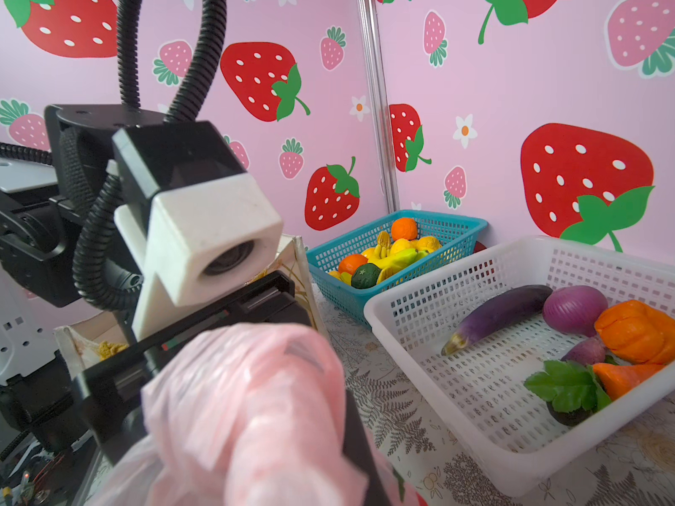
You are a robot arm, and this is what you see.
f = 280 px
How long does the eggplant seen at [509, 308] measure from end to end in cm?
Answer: 17.4 cm, roughly.
